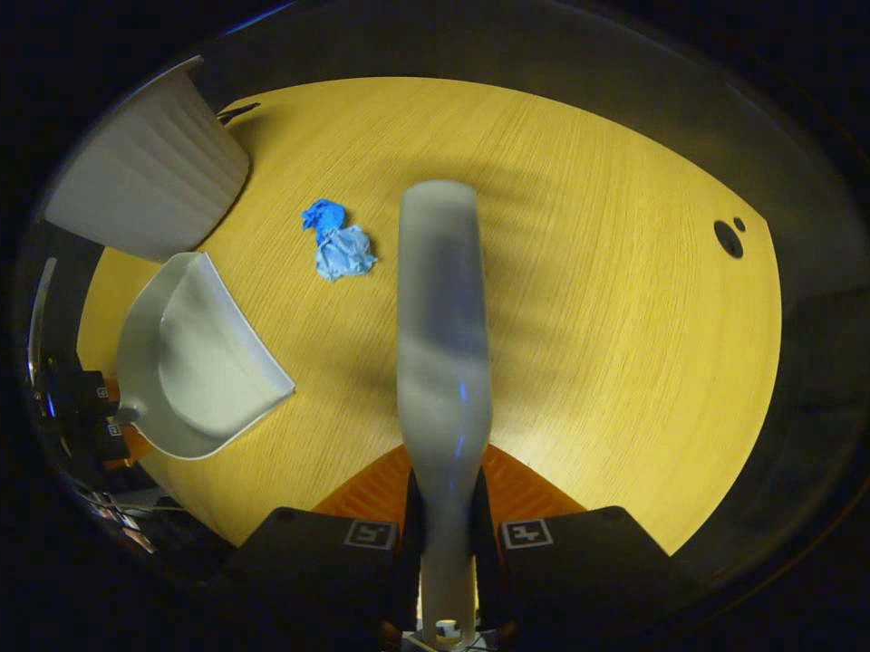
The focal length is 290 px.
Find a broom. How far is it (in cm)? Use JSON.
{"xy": [441, 336], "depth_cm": 10.8}
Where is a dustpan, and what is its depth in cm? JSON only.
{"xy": [190, 366], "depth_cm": 20.7}
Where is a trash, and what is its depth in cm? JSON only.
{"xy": [338, 244], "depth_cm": 18.7}
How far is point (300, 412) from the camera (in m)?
0.20
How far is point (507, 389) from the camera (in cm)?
18.7
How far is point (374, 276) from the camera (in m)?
0.21
